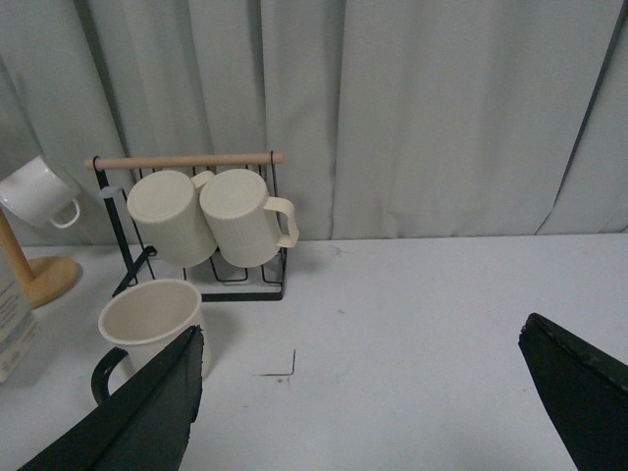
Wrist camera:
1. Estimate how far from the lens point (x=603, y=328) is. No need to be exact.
46 centimeters
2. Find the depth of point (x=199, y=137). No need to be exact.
52 centimeters
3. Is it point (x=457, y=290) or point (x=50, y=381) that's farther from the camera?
Point (x=457, y=290)
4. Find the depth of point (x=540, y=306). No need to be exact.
49 centimeters
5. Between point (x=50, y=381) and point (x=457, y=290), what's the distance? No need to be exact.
49 centimeters
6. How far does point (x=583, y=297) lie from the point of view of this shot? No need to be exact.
51 centimeters
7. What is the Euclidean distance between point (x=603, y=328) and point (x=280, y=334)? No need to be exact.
38 centimeters
